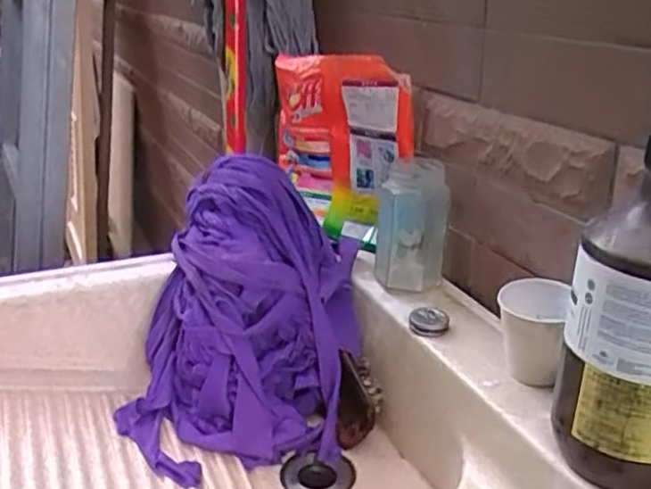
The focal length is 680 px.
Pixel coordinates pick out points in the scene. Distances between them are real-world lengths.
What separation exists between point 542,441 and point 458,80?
1.182ft

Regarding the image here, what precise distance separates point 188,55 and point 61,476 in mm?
1016

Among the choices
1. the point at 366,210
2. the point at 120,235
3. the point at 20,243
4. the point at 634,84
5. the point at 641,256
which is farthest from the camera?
the point at 120,235

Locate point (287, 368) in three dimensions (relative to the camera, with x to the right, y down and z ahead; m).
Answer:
(-0.034, 0.112, 0.610)

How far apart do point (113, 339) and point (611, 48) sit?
0.501 m

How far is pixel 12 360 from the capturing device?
621 millimetres

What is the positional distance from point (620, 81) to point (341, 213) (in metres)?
0.330

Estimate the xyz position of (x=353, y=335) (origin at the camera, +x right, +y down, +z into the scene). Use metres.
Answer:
(0.027, 0.087, 0.649)

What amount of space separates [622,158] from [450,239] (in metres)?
0.226

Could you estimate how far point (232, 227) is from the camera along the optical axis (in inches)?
23.67

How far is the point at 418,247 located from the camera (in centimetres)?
65.5

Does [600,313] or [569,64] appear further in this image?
[569,64]

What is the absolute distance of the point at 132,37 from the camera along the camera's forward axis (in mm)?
1813

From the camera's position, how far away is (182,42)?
4.491 ft

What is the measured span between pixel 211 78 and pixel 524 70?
82.0cm

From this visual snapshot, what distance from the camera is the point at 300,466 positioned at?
0.606 metres

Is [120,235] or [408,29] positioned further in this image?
[120,235]

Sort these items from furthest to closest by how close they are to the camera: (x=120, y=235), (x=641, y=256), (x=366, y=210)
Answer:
(x=120, y=235), (x=366, y=210), (x=641, y=256)

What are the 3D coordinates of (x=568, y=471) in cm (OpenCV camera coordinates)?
(14.9, 13.9, 41.3)

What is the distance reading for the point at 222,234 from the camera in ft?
1.966

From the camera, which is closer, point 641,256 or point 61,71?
point 641,256

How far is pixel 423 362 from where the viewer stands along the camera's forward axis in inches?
22.08

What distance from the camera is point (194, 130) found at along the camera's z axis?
147.1 centimetres
